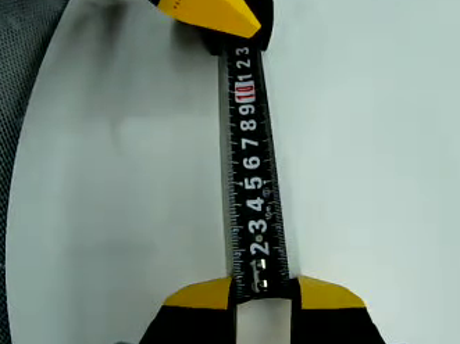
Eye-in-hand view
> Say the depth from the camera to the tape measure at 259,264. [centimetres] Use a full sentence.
Relative to the camera, the tape measure at 259,264 sits at a depth of 11 centimetres.
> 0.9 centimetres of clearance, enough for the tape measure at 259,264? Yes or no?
No.
